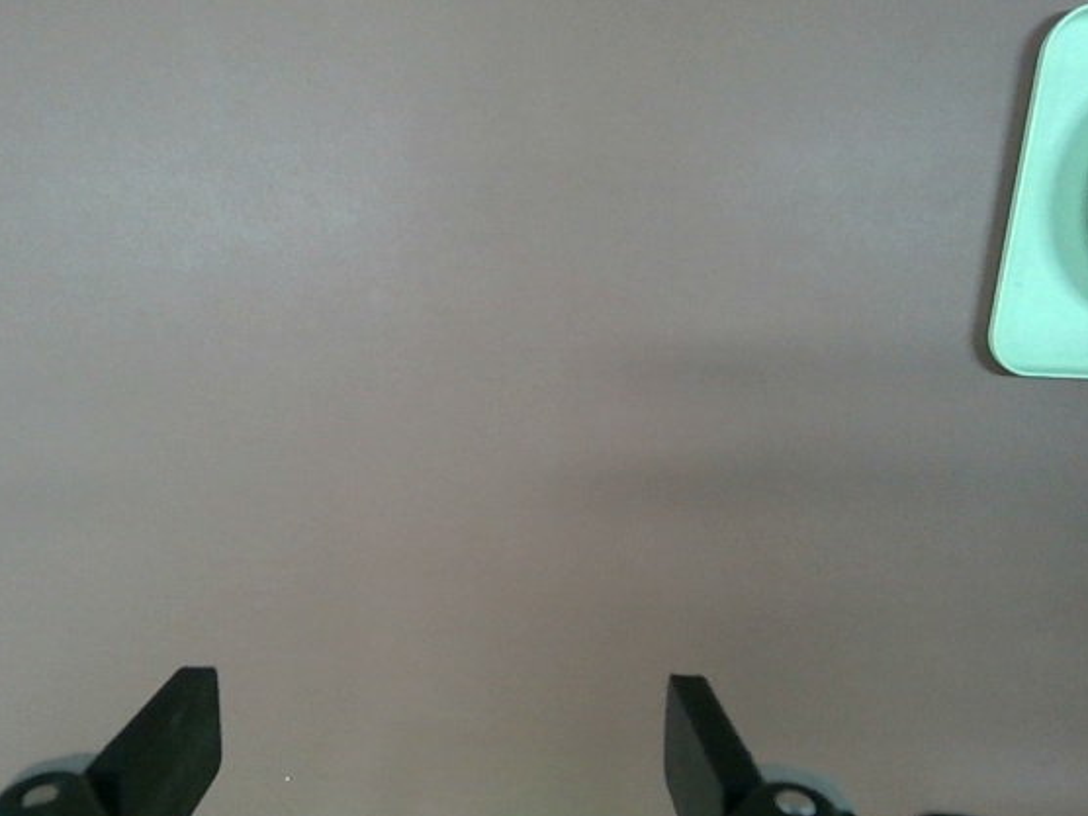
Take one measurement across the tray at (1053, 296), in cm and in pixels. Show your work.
True size ≈ 25.1 cm
Edges: (1049, 34), (1049, 376)
Size in pixels = 376 - 34 = 342 px
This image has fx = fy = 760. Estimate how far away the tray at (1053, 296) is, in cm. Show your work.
Depth = focal length · true size / size in pixels = 760 · 25.1 / 342 = 55.8 cm
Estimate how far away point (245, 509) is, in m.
0.62
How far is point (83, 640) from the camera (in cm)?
64.1
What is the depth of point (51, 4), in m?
0.55
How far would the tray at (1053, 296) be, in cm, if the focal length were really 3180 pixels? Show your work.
Depth = focal length · true size / size in pixels = 3180 · 25.1 / 342 = 233.4 cm
